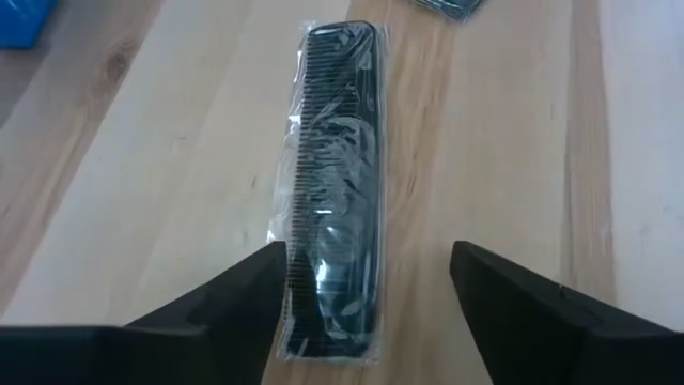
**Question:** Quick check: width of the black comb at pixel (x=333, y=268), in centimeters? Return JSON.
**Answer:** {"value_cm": 2.7}

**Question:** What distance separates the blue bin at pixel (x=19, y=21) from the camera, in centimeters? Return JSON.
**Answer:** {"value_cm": 14.8}

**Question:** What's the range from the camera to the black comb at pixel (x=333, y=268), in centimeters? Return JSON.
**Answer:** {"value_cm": 10.3}

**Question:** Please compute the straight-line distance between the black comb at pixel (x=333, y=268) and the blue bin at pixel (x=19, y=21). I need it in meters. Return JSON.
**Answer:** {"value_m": 0.173}

